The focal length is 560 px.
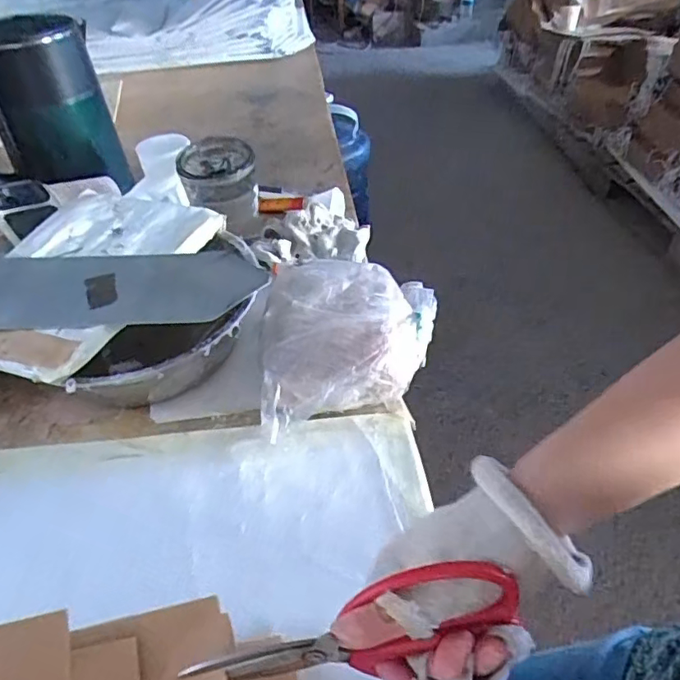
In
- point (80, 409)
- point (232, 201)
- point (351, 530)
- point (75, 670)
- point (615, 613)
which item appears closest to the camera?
point (75, 670)

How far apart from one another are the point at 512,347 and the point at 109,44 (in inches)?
47.96

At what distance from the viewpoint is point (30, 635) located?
0.292 metres

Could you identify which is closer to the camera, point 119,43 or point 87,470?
point 87,470

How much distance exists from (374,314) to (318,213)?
0.724ft

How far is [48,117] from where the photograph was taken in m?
0.696

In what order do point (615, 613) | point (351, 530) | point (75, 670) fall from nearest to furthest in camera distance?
point (75, 670) < point (351, 530) < point (615, 613)

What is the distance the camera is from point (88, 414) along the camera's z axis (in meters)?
0.493

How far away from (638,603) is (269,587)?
0.847 m

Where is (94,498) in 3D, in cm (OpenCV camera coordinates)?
(-18.7, 12.0, 42.9)

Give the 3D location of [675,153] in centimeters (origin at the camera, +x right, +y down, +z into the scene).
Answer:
(105.7, -58.9, 177.3)

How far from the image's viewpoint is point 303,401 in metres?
0.454

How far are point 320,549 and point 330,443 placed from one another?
8.9 centimetres

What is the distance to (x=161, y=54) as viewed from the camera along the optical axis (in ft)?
3.998

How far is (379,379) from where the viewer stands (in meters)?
0.456

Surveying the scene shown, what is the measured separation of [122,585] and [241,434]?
13.8 cm

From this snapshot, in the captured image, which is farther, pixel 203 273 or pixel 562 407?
pixel 562 407

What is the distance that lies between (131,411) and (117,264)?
13.2 cm

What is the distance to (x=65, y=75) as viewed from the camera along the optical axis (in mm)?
679

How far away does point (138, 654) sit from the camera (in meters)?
0.308

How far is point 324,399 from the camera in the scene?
45.3cm

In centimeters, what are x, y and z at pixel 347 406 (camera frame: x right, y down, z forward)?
(0.6, 5.5, 46.6)
